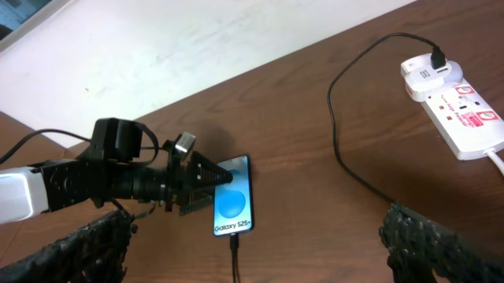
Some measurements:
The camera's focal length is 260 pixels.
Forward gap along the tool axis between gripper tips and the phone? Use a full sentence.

The along-axis distance from the fingertips to the phone works out to 30.4 centimeters.

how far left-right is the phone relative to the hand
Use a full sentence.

The TCP must translate sideways to align with the phone, by 3.1 centimeters to the left.

